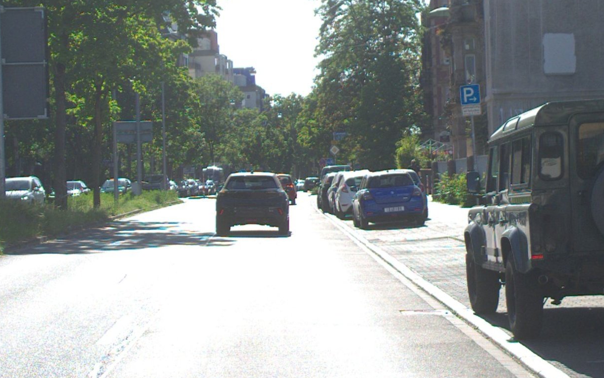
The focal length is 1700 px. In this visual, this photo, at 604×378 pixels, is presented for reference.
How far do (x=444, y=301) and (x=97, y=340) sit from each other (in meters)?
5.94

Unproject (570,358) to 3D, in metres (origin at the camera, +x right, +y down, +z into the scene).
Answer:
(2.15, 1.35, 13.63)

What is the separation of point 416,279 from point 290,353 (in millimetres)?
10214

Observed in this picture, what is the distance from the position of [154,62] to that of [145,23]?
29.2ft

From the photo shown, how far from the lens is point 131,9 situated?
5028 centimetres

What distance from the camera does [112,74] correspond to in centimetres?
5555

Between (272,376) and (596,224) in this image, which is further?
(596,224)

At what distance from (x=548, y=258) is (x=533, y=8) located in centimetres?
5981

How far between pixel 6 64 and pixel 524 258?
29311mm

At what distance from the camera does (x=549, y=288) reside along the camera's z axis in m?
14.5

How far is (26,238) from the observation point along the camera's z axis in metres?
33.8

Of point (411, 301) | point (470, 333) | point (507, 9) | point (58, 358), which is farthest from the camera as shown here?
point (507, 9)

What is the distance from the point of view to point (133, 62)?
60.7m

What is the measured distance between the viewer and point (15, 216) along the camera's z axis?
113ft

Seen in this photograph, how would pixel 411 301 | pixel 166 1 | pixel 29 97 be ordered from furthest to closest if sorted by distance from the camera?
1. pixel 166 1
2. pixel 29 97
3. pixel 411 301

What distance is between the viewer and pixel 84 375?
12.4 metres

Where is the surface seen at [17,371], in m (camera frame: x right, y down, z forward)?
(-2.18, 1.38, 12.95)

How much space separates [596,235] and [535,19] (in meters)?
59.8

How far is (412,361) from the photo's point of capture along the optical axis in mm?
13514

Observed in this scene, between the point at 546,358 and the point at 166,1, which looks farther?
the point at 166,1

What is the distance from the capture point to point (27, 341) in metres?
15.1

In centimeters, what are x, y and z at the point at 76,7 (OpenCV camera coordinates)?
(-645, -516, 4859)

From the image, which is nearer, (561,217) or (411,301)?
(561,217)
